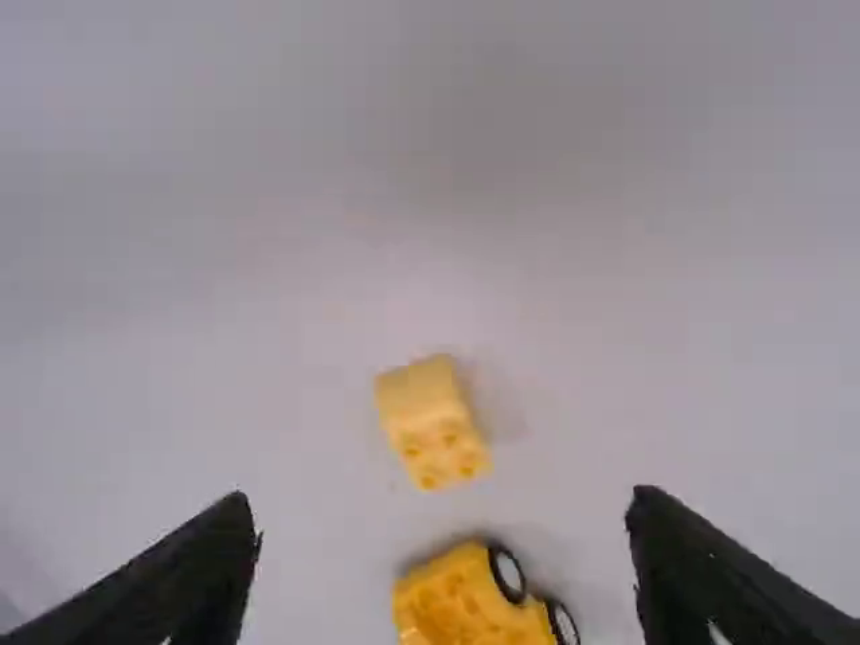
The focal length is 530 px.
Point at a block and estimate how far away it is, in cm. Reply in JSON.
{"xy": [433, 423], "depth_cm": 20.0}
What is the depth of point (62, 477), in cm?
24.4
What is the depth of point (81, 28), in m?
0.16
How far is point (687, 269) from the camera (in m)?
0.19
